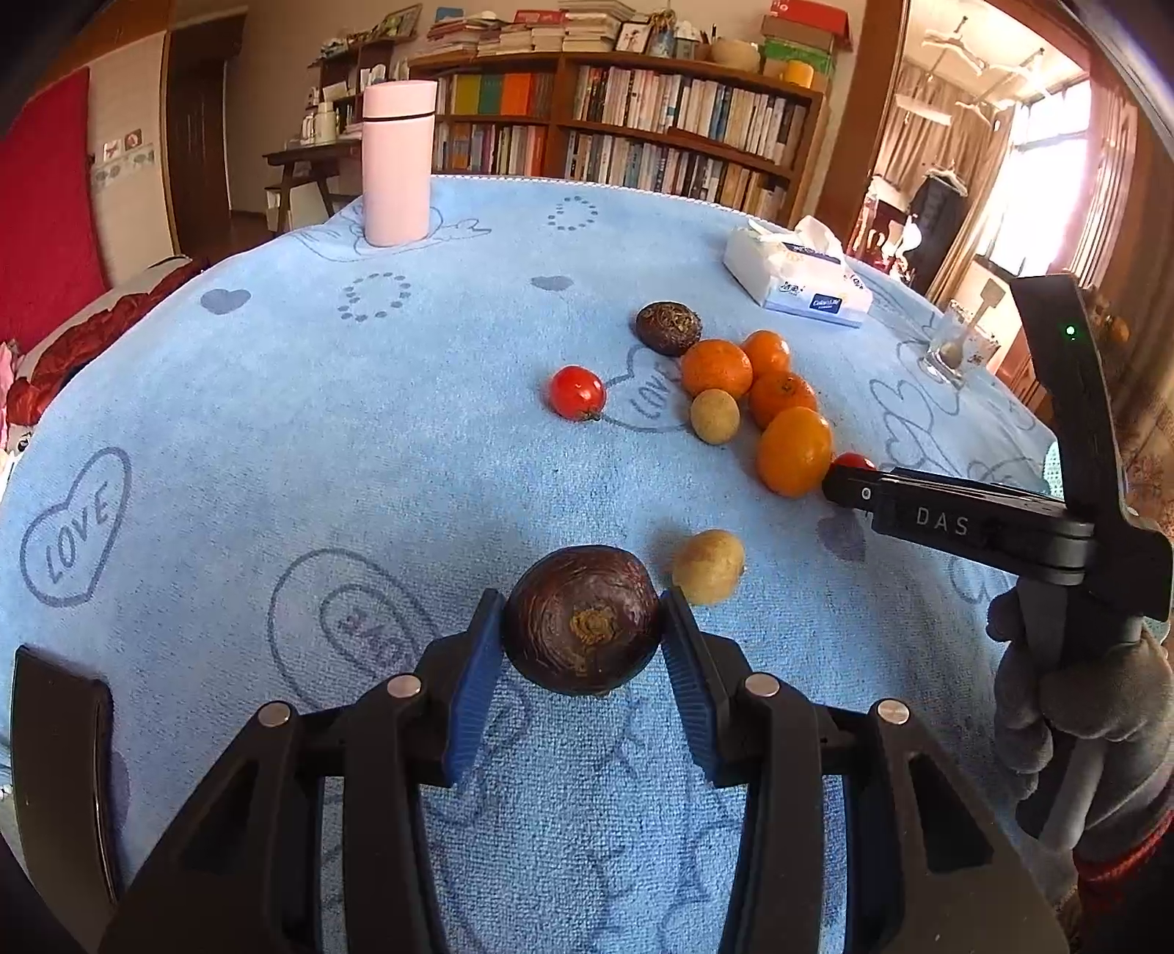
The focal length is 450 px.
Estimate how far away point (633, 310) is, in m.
0.29
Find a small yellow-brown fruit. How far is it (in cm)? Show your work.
Position in the image: (711, 561)
Edges: (708, 530), (708, 604)
Apparent size = 604 − 530 = 74 px
Real size ≈ 2.6 cm
Distance from the camera = focal length × real size ÷ apparent size = 450 × 2.6 ÷ 74 = 15.8 cm
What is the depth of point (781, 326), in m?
0.32
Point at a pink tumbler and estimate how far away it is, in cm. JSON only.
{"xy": [393, 210], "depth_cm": 32.1}
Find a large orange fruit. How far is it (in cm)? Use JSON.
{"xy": [792, 461], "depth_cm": 18.8}
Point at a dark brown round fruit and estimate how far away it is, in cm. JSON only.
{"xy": [580, 614], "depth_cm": 10.7}
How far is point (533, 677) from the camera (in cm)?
10.9
